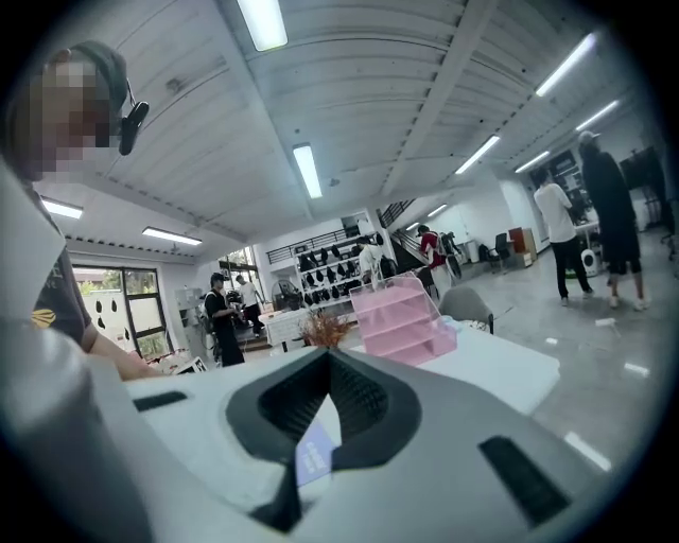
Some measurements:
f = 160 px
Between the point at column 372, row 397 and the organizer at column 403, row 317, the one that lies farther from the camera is the organizer at column 403, row 317.
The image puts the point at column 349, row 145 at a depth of 193.7 cm.
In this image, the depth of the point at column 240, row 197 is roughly 234.4 cm.
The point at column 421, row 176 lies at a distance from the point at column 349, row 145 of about 231.8 cm.
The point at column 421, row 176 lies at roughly 322.0 cm from the camera.
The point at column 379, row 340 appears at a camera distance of 46.2 cm.
